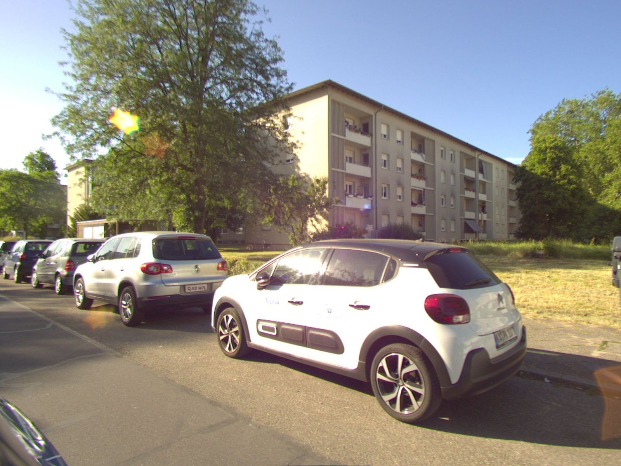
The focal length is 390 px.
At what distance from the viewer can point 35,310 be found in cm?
852

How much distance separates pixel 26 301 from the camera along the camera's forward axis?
32.9 feet

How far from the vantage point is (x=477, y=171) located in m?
51.8

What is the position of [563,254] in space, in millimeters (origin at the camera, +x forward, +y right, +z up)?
(16674, 11235, -939)

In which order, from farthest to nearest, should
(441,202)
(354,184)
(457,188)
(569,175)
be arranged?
(457,188)
(441,202)
(569,175)
(354,184)

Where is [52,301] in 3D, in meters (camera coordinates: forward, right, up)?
(9.93, -6.37, -1.65)

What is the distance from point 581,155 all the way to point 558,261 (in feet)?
158

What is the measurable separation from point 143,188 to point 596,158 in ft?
195

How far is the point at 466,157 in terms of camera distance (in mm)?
51313

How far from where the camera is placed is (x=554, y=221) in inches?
1531

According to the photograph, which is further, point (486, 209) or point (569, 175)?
point (486, 209)

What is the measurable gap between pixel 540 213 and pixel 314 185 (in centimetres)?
2591

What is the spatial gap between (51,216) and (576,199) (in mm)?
61407

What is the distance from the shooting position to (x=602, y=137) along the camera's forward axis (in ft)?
175

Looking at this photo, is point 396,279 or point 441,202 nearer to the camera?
point 396,279

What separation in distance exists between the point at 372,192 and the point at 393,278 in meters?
30.6

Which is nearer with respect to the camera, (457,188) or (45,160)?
(457,188)

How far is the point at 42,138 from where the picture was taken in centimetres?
2023

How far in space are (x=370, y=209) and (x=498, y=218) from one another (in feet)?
109

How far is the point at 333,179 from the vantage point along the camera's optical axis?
101ft

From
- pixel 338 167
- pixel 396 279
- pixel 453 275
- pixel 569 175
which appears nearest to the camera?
pixel 453 275

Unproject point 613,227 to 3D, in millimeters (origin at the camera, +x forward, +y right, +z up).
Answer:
(27435, 22317, 391)

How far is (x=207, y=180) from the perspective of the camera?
20.0 meters
